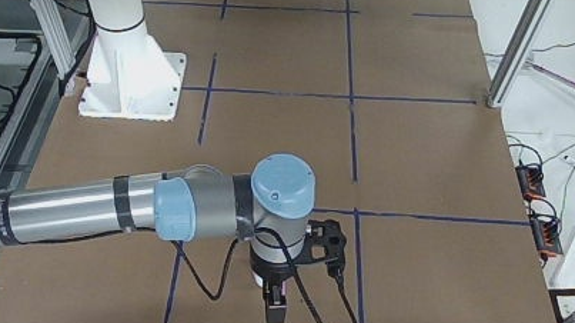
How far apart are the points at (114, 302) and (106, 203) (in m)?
0.43
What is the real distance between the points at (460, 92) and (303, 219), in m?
1.06
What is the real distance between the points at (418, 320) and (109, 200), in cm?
68.8
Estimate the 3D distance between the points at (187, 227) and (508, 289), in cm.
80.6
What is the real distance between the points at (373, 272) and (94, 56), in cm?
91.4
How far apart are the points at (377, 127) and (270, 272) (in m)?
0.79
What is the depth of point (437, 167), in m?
1.33
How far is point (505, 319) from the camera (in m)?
1.08
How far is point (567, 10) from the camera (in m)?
1.88
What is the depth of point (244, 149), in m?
1.36
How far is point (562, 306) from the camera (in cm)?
113.9
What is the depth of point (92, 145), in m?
1.36
